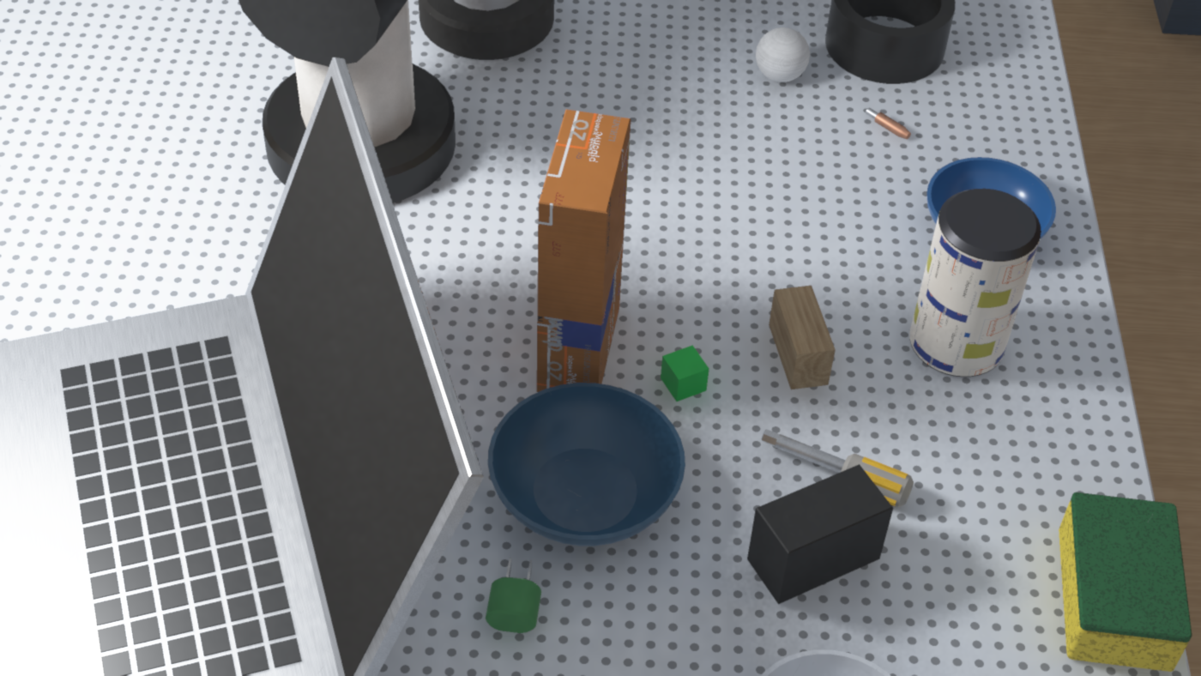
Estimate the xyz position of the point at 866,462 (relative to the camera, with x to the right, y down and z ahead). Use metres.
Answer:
(0.170, 0.080, 1.113)

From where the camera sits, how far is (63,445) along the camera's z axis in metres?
1.114

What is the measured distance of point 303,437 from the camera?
1.086m

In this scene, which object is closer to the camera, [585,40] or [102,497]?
[102,497]

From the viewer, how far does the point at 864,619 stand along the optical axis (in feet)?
3.482

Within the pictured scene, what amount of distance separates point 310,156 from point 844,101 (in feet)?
1.554

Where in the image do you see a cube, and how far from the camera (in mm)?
(684, 373), 1157 mm

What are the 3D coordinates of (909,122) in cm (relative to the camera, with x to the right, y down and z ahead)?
(24.3, -16.9, 136.8)

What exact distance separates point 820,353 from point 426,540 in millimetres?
355

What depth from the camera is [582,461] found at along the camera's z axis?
1129mm

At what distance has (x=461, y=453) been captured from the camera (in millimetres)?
880

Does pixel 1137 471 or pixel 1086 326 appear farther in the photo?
pixel 1086 326

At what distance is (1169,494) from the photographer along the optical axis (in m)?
2.053

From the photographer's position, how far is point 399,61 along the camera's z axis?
1240 millimetres

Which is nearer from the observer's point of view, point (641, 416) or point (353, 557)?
point (353, 557)

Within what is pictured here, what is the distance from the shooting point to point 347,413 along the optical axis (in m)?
1.021

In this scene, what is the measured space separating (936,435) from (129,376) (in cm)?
53.7

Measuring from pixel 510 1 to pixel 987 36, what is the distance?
15.60 inches
